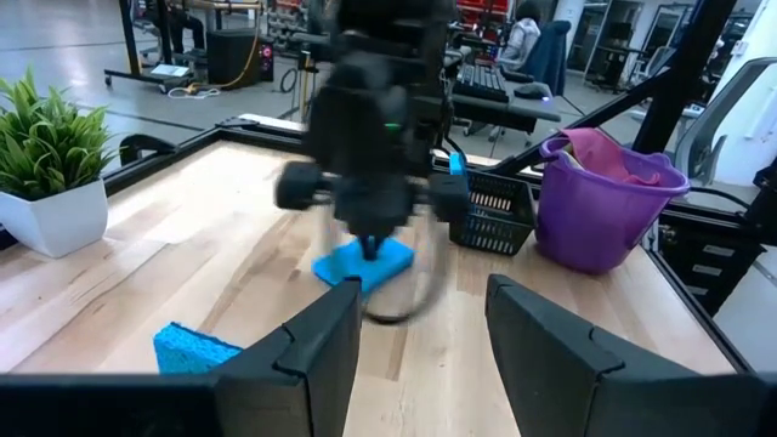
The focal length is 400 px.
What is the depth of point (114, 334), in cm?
31.5
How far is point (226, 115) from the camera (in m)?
3.54
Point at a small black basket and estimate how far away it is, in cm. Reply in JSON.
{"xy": [494, 230], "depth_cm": 48.6}
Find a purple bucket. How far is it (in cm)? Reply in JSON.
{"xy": [597, 214], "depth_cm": 44.0}
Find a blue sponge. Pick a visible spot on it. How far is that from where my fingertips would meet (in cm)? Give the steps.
Where the fingertips would meet: pixel (428, 290), depth ≈ 11.0 cm
Blue sponge: pixel (192, 352), depth ≈ 23.7 cm
Forward = object depth - fingertip depth = 23.7 - 11.0 = 12.7 cm
Right of the fingertips ≈ -13.1 cm
Down from the fingertips ≈ 6.0 cm
Straight-line distance = √(forward² + right² + down²) = √(12.7² + (-13.1)² + 6.0²) = 19.2 cm
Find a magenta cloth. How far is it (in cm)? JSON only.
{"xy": [597, 151], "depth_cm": 50.8}
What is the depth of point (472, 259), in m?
0.49
